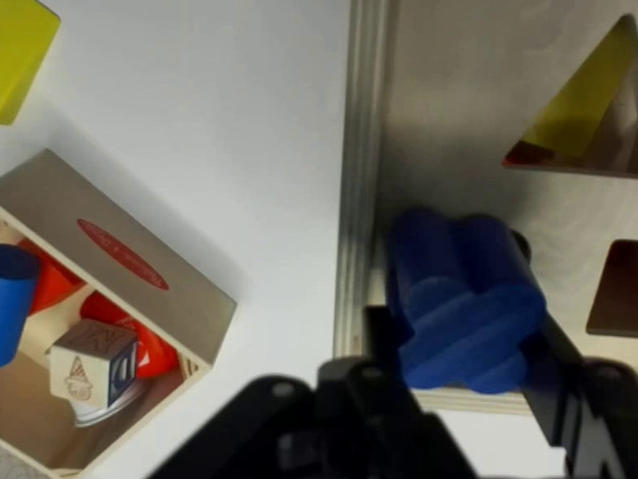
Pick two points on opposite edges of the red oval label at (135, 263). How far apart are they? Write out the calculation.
True size ≈ 5.6 cm
Edges: (77, 220), (169, 289)
Size in the image = √((169 - 77)² + (289 - 220)²) = 115 px
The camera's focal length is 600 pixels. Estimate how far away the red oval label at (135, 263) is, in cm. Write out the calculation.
Distance from the camera = focal length × true size / size in the image = 600 × 5.6 / 115 = 29.2 cm
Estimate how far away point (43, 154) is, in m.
0.31
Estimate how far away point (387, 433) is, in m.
0.10
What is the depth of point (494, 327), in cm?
14.5
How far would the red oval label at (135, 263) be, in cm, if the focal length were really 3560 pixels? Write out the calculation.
Distance from the camera = focal length × true size / size in the image = 3560 × 5.6 / 115 = 173.4 cm
